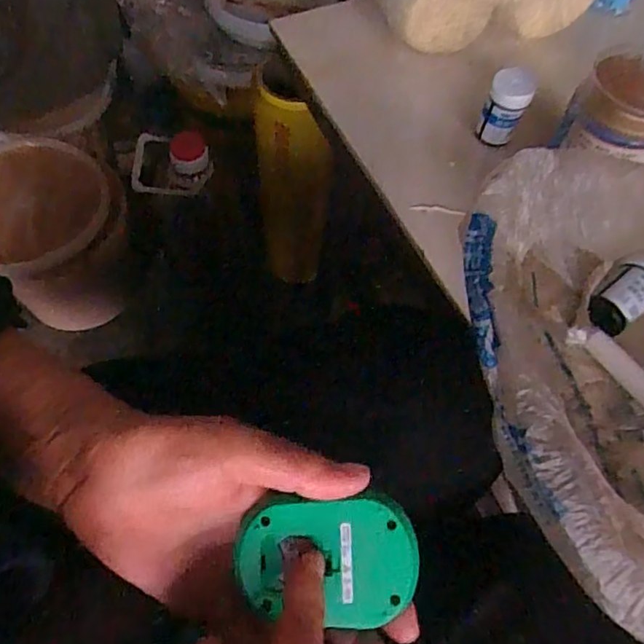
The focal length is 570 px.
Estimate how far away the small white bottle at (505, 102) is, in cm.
44.4
